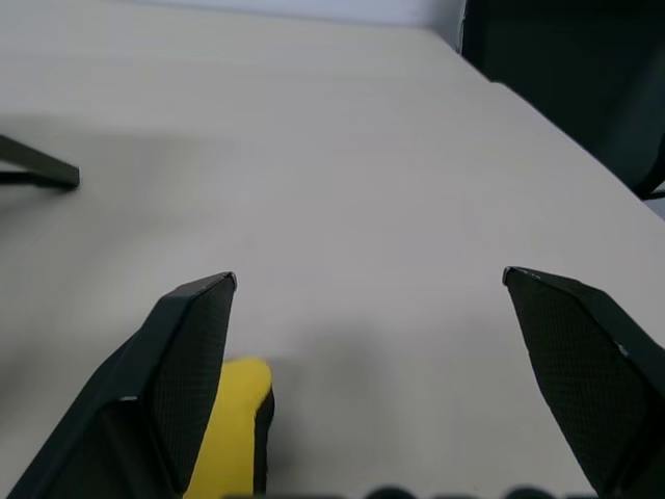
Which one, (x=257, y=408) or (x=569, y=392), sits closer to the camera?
(x=569, y=392)

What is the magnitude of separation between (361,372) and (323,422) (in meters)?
0.02

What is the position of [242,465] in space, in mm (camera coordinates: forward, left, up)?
(106, 22, -56)

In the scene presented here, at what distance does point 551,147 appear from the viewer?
1.065 ft

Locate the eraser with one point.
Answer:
(231,428)

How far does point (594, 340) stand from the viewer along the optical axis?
70 mm

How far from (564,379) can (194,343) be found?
0.07 m

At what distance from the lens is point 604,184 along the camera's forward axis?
285 millimetres

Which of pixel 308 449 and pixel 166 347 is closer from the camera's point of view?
pixel 166 347

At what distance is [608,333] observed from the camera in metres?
0.07

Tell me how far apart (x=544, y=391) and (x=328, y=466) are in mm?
66

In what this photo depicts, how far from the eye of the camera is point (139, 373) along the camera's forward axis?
60 mm

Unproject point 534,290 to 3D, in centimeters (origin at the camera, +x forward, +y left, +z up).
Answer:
(9.0, -4.6, -0.9)

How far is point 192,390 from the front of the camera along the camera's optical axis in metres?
0.07

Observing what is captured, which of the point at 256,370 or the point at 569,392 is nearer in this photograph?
the point at 569,392

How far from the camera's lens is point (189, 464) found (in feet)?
0.24

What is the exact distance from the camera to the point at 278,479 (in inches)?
4.70

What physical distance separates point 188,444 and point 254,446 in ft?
0.13
